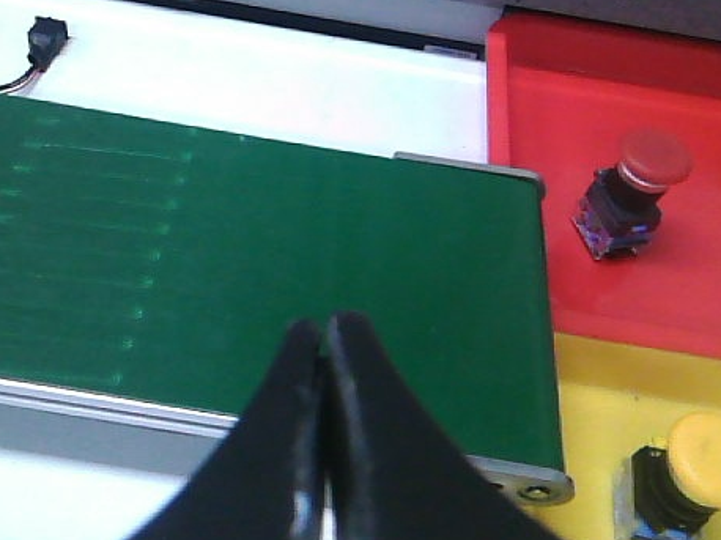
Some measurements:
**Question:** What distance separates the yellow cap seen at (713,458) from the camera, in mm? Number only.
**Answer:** 292

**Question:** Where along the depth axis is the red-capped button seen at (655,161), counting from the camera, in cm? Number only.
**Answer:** 39.0

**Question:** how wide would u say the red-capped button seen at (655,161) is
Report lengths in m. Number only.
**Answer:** 0.035

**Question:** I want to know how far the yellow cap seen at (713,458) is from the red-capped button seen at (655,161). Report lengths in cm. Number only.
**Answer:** 15.1

